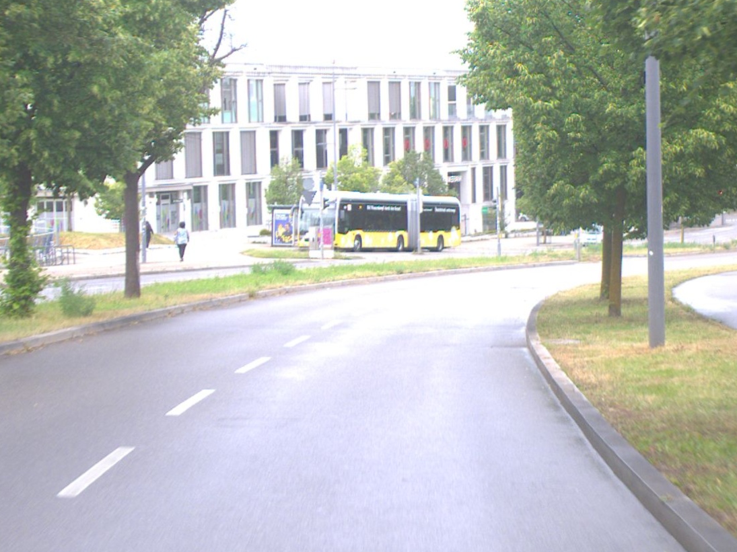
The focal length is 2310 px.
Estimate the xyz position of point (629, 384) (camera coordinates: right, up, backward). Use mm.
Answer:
(2427, -1009, -21483)

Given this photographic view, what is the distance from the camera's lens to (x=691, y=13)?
1619 cm

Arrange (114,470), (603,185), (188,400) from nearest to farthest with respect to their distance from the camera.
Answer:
1. (114,470)
2. (188,400)
3. (603,185)

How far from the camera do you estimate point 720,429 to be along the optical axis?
15.9m

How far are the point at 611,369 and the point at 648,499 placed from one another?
33.7 ft

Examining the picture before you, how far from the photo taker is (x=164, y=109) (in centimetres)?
4392

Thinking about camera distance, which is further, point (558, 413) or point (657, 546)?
point (558, 413)

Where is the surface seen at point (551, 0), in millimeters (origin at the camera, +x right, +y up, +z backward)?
(2730, 4086, -34414)

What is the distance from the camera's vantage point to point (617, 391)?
803 inches

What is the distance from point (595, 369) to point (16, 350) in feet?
25.9

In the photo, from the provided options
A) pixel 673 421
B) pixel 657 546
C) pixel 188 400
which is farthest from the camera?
pixel 188 400

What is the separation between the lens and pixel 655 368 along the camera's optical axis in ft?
76.4

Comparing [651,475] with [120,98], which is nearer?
[651,475]

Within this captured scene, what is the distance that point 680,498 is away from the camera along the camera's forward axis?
12.1 metres

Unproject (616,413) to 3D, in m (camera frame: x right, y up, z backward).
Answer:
(1.92, -1.06, -17.89)

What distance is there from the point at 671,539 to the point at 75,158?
82.9 feet

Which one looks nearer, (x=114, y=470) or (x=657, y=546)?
(x=657, y=546)

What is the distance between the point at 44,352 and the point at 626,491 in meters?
15.6

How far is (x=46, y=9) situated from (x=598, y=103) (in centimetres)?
1077

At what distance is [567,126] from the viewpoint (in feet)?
111

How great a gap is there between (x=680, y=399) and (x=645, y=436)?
12.1 feet

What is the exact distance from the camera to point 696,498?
1215cm

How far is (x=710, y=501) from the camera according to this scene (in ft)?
40.2
